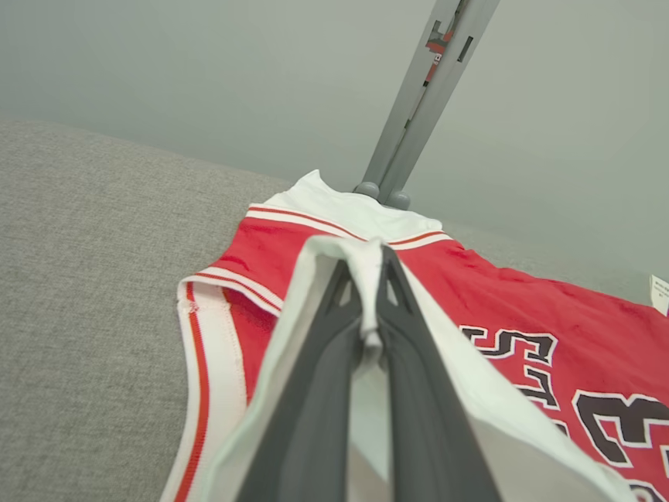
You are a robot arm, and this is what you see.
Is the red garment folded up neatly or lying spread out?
It is lying loosely spread out over the grey surface, with some folds and creases.
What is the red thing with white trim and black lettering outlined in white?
It looks like a sports jersey.
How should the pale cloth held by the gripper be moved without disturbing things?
Keep a firm pinch and lift it slowly.
Compute the depth of the spot at (x=190, y=73) in camera coordinates. Roughly is fine. Answer in a sentence.
The distance from the camera to the spot at (x=190, y=73) is 50cm.
Could you estimate how much farther the spot at (x=565, y=187) is from the camera than the spot at (x=69, y=202)? Roughly is fine. Answer in a sentence.
Compared with the spot at (x=69, y=202), the spot at (x=565, y=187) is farther from the lens by 45cm.
Let me know the depth of the pale wall at (x=94, y=42). Roughly is fine. Answer in a sentence.
The z-distance from the camera to the pale wall at (x=94, y=42) is 47cm.
Judge whether the spot at (x=399, y=63) lies more than 100cm away from the camera. (Y/N)
N.
